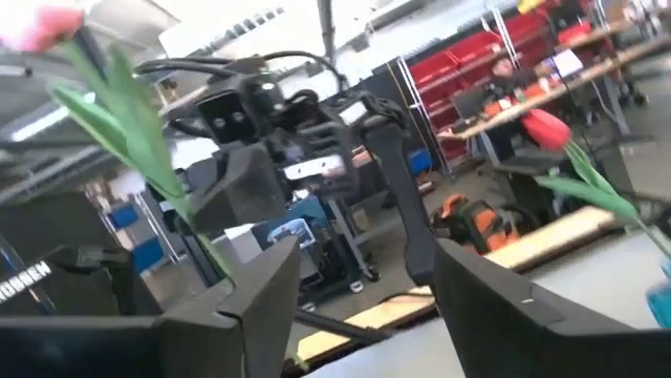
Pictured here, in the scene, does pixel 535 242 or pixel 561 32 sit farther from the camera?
pixel 561 32

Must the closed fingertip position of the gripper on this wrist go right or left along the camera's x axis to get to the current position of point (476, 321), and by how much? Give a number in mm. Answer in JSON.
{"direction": "right", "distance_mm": 22}

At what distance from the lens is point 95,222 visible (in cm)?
257.5

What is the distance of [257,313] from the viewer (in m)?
0.065

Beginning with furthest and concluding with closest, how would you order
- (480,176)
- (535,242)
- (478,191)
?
(480,176) > (478,191) > (535,242)

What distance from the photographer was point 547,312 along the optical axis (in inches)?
2.45

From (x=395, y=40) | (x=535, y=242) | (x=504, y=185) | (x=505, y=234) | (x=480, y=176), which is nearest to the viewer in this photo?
(x=535, y=242)

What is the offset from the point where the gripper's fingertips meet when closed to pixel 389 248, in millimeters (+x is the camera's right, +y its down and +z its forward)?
(484, 511, 3077)

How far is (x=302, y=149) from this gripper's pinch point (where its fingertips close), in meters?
0.172

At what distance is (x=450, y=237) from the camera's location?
1883mm

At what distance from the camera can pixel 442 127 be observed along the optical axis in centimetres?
404.9

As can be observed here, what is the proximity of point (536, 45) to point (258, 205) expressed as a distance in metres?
4.517

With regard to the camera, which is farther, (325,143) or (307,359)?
(307,359)

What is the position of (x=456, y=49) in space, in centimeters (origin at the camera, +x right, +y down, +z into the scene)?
(141.0, -166.8, 397.2)

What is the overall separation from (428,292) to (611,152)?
6.366 ft

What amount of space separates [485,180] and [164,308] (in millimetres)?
3436

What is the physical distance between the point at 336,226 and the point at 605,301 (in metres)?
2.447

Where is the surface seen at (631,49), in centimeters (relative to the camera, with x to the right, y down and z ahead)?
(260.2, -125.1, 296.4)

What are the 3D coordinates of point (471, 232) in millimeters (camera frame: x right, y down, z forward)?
(689, 209, 1735)

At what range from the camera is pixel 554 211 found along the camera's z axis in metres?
2.008

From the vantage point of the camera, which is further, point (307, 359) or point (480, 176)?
point (480, 176)

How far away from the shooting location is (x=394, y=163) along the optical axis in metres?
0.616

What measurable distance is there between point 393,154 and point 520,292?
0.555m

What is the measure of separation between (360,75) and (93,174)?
3.493 meters

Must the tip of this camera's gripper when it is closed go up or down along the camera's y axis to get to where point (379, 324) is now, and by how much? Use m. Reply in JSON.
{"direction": "down", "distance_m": 0.259}

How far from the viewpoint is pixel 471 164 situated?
13.182 feet

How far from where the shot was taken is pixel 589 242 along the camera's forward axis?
0.642 m
